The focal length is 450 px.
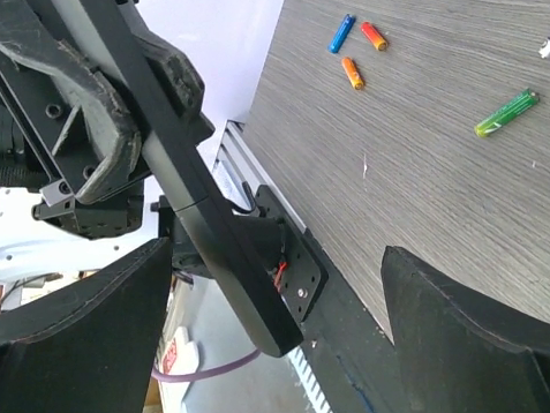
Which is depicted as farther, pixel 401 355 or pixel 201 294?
pixel 201 294

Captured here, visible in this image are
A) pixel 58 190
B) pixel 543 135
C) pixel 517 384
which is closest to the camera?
pixel 517 384

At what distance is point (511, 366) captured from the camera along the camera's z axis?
0.065 m

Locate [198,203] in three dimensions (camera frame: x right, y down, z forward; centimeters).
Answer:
(-2.2, -0.1, 13.2)

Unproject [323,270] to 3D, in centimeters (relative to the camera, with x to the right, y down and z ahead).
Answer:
(4.9, 6.4, 45.5)

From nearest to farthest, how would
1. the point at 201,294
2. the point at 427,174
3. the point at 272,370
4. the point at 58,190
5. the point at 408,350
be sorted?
the point at 408,350
the point at 58,190
the point at 427,174
the point at 272,370
the point at 201,294

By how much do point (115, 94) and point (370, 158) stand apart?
31.7 centimetres

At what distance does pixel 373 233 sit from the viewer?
39.8cm

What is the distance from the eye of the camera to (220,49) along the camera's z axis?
0.690 meters

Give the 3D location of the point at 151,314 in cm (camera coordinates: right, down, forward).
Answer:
(-3.5, 3.0, 12.8)

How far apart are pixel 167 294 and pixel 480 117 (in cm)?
25.6

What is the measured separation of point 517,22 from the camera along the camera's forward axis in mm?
289

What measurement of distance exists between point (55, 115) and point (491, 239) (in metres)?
0.261

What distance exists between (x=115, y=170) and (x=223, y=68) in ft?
1.927

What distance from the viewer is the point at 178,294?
3.034 feet

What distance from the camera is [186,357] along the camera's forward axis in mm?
779

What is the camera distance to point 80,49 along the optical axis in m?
0.140

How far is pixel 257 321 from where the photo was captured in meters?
0.139

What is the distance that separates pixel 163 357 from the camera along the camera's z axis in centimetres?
91.2

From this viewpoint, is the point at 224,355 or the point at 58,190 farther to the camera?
the point at 224,355

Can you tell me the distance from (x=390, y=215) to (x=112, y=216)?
220mm

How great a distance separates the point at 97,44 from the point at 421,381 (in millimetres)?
124
